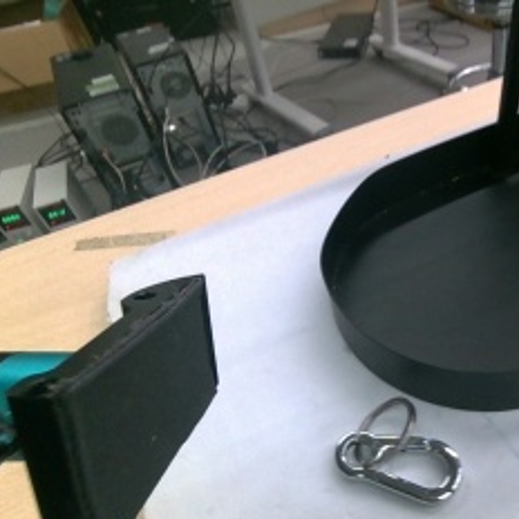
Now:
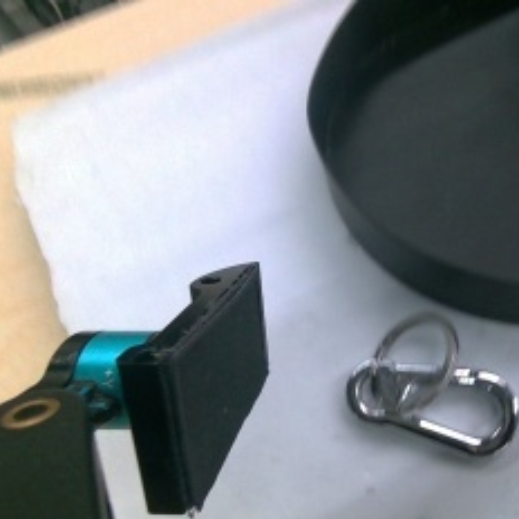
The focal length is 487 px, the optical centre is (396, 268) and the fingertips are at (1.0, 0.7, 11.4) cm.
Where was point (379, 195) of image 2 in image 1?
[369, 318]
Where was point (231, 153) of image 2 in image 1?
[264, 288]
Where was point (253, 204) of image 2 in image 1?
[277, 324]
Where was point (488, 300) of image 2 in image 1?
[442, 388]
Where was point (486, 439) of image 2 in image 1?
[435, 489]
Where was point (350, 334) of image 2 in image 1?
[341, 416]
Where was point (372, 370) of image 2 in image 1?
[355, 438]
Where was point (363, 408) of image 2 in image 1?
[348, 465]
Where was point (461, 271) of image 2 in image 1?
[417, 363]
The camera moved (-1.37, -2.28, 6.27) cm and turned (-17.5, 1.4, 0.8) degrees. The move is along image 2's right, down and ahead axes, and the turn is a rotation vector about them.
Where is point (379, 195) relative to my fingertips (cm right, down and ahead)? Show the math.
Match in image 1: (369, 318)
Lens distortion: small
Corrected for the turn = (369, 318) rotated by (17.5, -1.4, -0.8) degrees = (356, 168)
Parallax in y = 168 - 195 = -27 px
Pixels from centre = 168 - 268 = -100 px
Depth = (focal length · move down - pixels from centre · move ahead) / parallax = (487 · (-2.28) - (-100) · 6.27) / (-27) = (-1110.36 - (-627)) / (-27) = -483.36 / (-27) = 17.9 cm
Right of the camera = (x - centre x) · depth / focal length = (379 - 396) · 17.9 / 487 = -0.6 cm
Down from the camera = (y - centre y) · depth / focal length = (195 - 268) · 17.9 / 487 = -2.7 cm
Offset = (right, down, depth) - fingertips = (-0.6, -2.7, 17.9) - (1.0, 0.7, 11.4) = (-1.6, -3.4, 6.5) cm
If I closed now, would that point be between the fingertips? no
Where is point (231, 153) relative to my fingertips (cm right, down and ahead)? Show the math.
Match in image 1: (264, 288)
Lens distortion: small
Corrected for the turn = (264, 288) rotated by (17.5, -1.4, -0.8) degrees = (245, 138)
Parallax in y = 138 - 153 = -15 px
Pixels from centre = 138 - 268 = -130 px
Depth = (focal length · move down - pixels from centre · move ahead) / parallax = (487 · (-2.28) - (-130) · 6.27) / (-15) = (-1110.36 - (-815.1)) / (-15) = -295.26 / (-15) = 19.7 cm
Right of the camera = (x - centre x) · depth / focal length = (231 - 396) · 19.7 / 487 = -6.7 cm
Down from the camera = (y - centre y) · depth / focal length = (153 - 268) · 19.7 / 487 = -4.7 cm
Offset = (right, down, depth) - fingertips = (-6.7, -4.7, 19.7) - (1.0, 0.7, 11.4) = (-7.7, -5.4, 8.3) cm
If I closed now, would that point be between the fingertips? no
